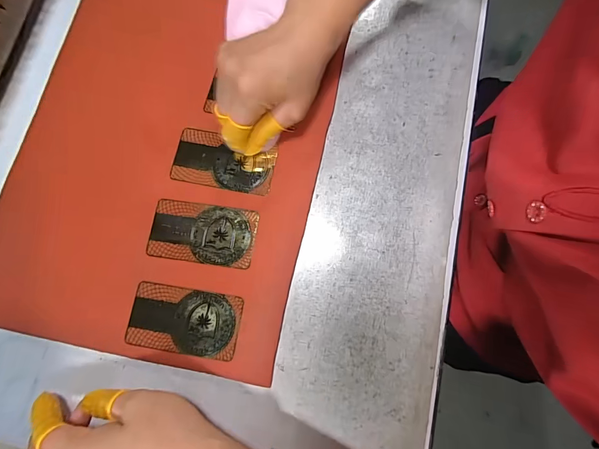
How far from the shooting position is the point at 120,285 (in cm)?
27.9

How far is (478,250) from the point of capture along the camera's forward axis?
346mm

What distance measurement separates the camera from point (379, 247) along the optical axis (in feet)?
0.926

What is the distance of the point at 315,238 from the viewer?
0.286 m

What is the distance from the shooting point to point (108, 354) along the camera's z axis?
0.275 metres

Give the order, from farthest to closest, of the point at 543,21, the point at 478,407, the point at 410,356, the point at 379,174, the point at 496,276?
the point at 543,21, the point at 478,407, the point at 496,276, the point at 379,174, the point at 410,356

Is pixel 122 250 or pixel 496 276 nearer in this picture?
pixel 122 250

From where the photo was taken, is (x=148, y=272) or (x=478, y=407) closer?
(x=148, y=272)

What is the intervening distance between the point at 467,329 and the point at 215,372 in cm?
28.0

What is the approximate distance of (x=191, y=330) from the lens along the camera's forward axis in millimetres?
268

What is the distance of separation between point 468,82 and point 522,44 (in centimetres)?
115.8

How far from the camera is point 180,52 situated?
0.344 meters

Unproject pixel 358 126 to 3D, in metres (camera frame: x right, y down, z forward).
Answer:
(0.054, -0.088, 0.306)

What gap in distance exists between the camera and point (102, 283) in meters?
0.279

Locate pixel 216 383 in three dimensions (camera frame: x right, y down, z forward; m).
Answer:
(-0.063, 0.121, 0.264)

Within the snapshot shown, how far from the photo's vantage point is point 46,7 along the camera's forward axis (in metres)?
0.350

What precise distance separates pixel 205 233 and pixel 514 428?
1118mm

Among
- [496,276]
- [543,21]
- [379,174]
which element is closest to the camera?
[379,174]

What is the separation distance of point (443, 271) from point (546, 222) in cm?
9.7

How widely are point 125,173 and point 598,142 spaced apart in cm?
32.8

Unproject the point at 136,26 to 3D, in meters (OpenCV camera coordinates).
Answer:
(-0.161, -0.196, 0.346)

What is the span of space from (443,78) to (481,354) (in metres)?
0.301

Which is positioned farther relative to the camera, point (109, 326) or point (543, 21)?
point (543, 21)
